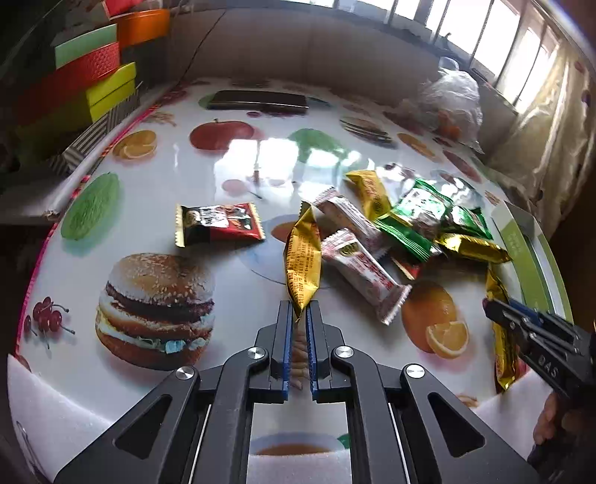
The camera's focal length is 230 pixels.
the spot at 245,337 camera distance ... 13.1 cm
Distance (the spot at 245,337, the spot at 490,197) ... 46.1 cm
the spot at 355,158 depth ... 26.0 cm
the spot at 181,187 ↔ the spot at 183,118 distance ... 16.6 cm
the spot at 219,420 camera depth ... 4.6 cm
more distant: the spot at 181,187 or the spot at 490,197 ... the spot at 490,197
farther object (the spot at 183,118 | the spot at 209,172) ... the spot at 183,118
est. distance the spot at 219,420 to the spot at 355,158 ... 28.1 cm
